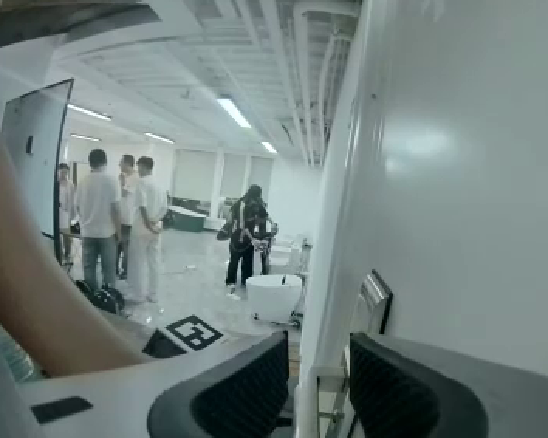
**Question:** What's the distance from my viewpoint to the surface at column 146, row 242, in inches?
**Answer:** approximately 102.0 in

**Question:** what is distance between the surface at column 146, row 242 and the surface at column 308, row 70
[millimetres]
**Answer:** approximately 2428 mm

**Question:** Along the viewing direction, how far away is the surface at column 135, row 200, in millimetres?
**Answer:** approximately 2462 mm

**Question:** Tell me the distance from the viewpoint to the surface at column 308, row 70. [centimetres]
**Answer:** approximately 167.1 cm

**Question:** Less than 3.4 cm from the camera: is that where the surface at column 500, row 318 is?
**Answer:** nope

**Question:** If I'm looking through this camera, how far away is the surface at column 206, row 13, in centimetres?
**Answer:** approximately 135.8 cm

